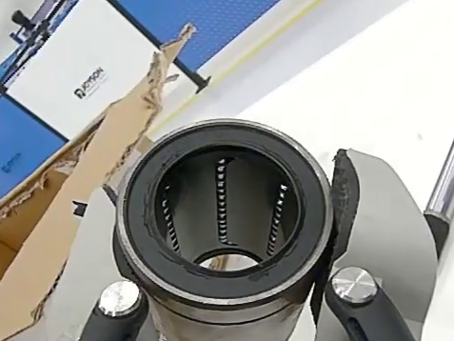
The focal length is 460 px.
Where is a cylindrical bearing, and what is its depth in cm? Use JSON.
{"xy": [225, 213], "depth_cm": 13.1}
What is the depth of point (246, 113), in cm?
61.6
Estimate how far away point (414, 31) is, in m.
0.451
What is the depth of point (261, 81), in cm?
271.8
